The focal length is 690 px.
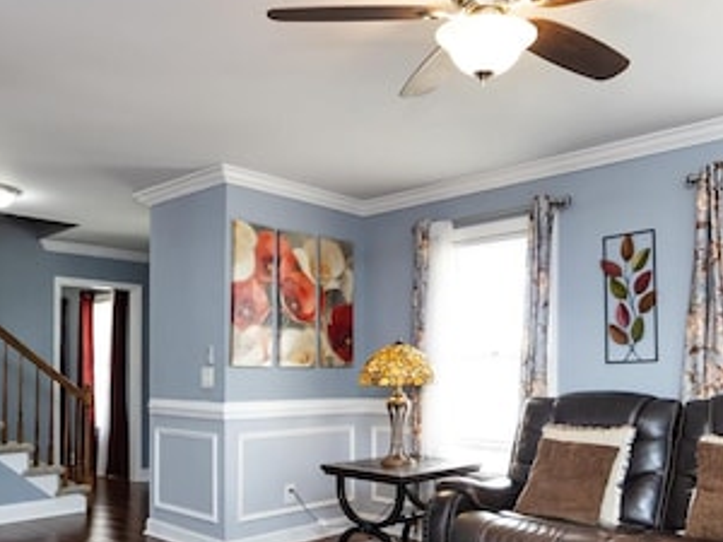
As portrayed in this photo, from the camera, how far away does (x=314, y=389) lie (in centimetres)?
496

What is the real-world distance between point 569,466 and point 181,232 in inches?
119

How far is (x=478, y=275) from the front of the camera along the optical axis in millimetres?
4740

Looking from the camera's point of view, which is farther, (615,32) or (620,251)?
(620,251)

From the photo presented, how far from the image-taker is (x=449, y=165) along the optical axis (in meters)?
4.54

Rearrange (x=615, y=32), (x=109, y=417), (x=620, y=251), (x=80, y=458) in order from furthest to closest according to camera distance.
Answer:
(x=109, y=417)
(x=80, y=458)
(x=620, y=251)
(x=615, y=32)

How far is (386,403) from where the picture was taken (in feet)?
15.5

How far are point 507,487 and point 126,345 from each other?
5.34 meters

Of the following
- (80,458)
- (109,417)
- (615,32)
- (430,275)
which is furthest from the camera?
(109,417)

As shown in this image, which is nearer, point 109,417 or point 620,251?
point 620,251

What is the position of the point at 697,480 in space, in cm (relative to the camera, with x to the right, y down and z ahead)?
(150, 94, 294)

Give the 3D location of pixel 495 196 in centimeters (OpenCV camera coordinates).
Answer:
(90, -47, 472)

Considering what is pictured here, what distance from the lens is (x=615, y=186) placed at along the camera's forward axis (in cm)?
410

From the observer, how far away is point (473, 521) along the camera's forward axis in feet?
10.1

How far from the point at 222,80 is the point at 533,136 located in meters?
1.74

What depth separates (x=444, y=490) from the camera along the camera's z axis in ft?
11.0

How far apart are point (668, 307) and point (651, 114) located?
101 centimetres

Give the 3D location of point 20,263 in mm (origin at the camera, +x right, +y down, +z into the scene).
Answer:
(-3081, -21, 6474)

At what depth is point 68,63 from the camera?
10.2 feet

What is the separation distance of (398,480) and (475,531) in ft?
2.87

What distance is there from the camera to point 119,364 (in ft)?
25.1

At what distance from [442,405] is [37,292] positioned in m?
4.09

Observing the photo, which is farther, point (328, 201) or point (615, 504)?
point (328, 201)
